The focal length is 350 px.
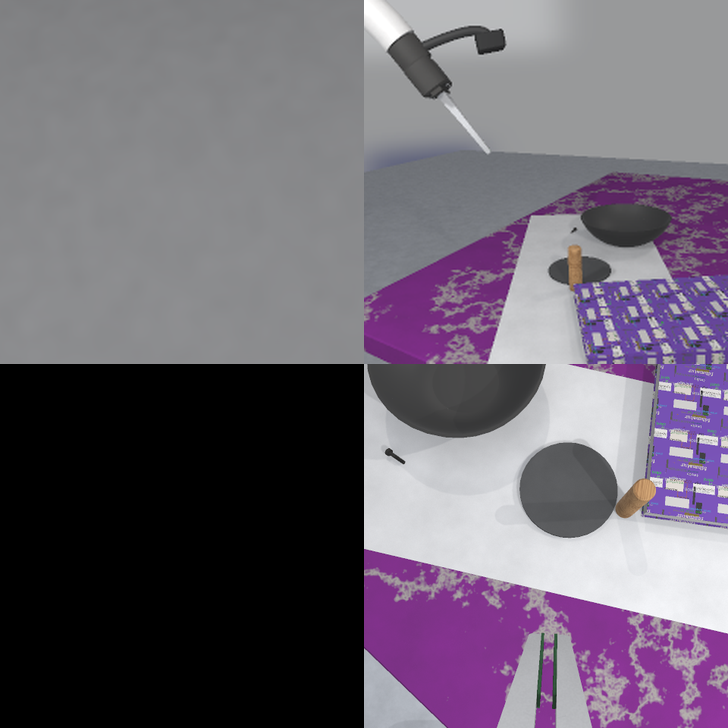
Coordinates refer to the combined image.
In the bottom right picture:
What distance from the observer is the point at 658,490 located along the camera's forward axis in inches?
13.54

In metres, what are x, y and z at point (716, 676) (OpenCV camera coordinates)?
(0.165, 0.126, 0.337)

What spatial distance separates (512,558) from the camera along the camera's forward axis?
0.346 metres

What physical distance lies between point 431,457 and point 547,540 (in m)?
0.148

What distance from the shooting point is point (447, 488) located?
354 mm

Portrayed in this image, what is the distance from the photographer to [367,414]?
1.191 ft

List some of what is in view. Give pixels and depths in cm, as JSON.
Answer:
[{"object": "bolt", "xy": [390, 452], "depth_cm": 35.2}, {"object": "coaster", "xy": [568, 490], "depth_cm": 35.5}, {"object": "cylinder", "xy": [635, 498], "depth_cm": 29.5}, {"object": "bowl", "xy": [456, 395], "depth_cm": 36.6}, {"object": "book", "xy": [718, 446], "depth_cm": 35.4}]

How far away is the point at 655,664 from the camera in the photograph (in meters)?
0.336

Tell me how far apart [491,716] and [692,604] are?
0.221 meters

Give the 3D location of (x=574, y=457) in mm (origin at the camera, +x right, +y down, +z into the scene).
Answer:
(29, -92, 361)

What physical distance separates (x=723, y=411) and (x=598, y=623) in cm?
25.2

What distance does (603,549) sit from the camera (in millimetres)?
351

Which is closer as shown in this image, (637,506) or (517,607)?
(637,506)

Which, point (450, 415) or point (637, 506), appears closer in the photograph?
point (637, 506)

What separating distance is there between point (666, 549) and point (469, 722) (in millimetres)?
252

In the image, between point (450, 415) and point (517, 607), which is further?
point (450, 415)

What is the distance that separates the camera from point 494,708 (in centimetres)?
32.4

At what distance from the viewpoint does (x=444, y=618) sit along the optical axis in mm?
335
